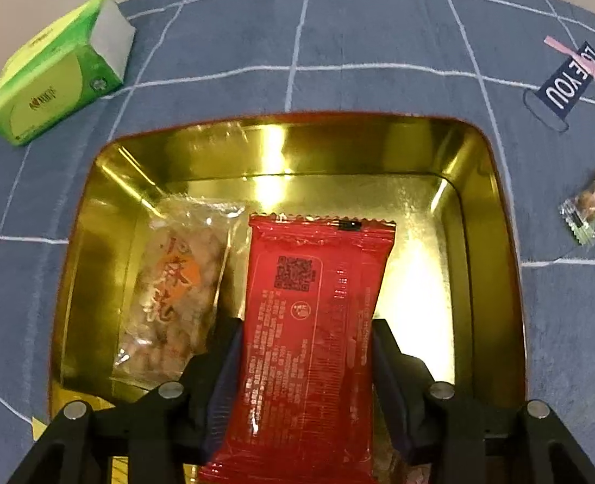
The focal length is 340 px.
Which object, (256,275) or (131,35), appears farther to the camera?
(131,35)

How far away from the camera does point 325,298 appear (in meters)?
0.118

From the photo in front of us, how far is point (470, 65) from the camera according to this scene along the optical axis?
0.594 ft

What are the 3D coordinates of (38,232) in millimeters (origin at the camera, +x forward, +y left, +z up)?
(190, 189, 6)

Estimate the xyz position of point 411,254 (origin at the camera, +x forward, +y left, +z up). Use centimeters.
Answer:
(14.8, -5.2, -0.6)

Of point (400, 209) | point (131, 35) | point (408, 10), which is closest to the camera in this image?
point (400, 209)

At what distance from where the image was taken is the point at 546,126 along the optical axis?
160mm

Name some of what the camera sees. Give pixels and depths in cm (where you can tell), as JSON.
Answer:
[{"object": "red snack packet", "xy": [312, 335], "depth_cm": 11.2}, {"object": "clear peanut-candy pack", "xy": [179, 280]}]

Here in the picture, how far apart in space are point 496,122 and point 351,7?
14.8 centimetres

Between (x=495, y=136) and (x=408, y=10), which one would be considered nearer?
(x=495, y=136)

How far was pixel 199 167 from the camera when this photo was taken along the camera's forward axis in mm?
161

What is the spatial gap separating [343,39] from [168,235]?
17.5cm

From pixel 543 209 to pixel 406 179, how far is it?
8.1 cm

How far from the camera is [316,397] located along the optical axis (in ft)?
0.335

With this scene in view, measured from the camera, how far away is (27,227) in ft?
0.637

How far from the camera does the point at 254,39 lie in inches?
8.43

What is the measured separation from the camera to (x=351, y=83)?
0.187 m

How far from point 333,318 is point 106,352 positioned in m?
0.112
